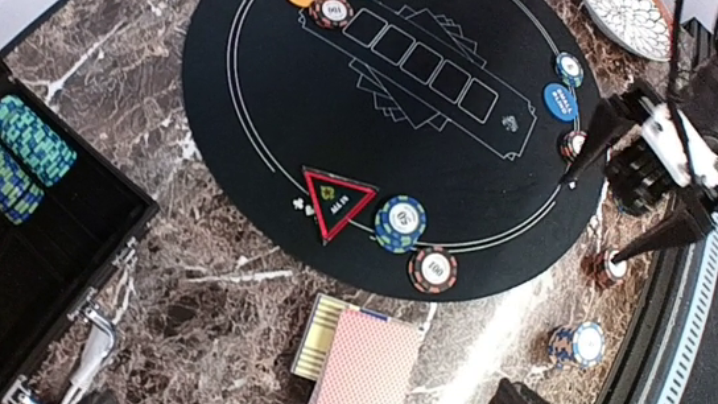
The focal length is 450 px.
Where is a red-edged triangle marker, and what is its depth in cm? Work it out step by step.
Position in the image: (339, 197)
Endpoints: (314, 205), (376, 187)
Size in the image = sqrt((376 - 314)**2 + (205 - 187)**2) = 65 px
True size ~ 5.7 cm
Depth = focal length * true size / size in the image = 450 * 5.7 / 65 = 39.5 cm
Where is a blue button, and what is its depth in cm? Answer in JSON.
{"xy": [560, 101], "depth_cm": 44.9}
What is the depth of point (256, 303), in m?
0.35
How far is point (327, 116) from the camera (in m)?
0.42
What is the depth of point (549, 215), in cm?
40.1
